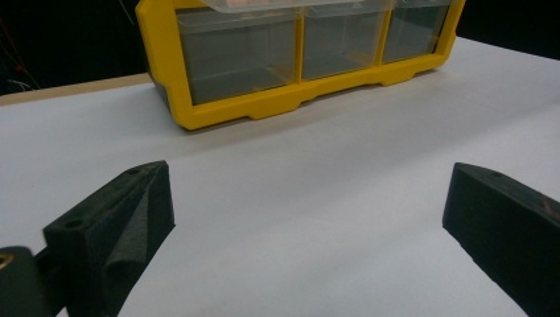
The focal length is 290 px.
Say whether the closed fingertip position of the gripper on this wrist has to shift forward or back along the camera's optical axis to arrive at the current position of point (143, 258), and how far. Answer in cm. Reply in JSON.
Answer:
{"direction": "back", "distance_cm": 3.7}

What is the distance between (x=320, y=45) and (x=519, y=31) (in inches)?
52.34

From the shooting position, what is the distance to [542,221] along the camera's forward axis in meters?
0.06

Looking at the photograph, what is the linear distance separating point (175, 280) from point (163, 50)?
16.6 centimetres

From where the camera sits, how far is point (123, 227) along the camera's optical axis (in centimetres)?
6.8

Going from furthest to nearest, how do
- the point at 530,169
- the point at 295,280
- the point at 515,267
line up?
the point at 530,169
the point at 295,280
the point at 515,267

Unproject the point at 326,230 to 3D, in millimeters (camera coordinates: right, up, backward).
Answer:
(30, -45, -182)

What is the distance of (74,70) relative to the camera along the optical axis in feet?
5.00

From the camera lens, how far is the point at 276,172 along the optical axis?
23.0 centimetres

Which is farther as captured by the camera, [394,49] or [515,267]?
[394,49]

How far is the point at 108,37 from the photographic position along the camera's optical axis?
4.783 feet

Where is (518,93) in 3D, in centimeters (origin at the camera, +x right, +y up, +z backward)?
(31.3, 8.6, -37.3)

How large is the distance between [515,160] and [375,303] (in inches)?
7.93

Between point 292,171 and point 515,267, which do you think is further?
point 292,171

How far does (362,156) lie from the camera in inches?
9.83

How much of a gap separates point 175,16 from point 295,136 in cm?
14.0

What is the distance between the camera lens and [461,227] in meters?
0.09

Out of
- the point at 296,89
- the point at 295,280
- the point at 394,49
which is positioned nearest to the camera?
the point at 295,280

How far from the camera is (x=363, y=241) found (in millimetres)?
176

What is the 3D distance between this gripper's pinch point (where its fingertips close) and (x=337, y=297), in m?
0.07

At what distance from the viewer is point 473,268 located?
16.1 centimetres

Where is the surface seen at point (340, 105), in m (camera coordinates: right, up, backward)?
(0.070, 0.063, -0.334)

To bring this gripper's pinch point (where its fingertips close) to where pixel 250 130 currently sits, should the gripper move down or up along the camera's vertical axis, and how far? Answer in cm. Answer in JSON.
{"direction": "up", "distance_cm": 3.6}

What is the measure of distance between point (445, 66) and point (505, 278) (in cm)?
46.8

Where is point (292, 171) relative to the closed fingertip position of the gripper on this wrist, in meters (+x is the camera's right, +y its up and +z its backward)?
(0.000, -0.002, -0.118)

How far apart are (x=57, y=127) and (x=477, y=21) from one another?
5.233 feet

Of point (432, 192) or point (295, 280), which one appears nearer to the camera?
point (295, 280)
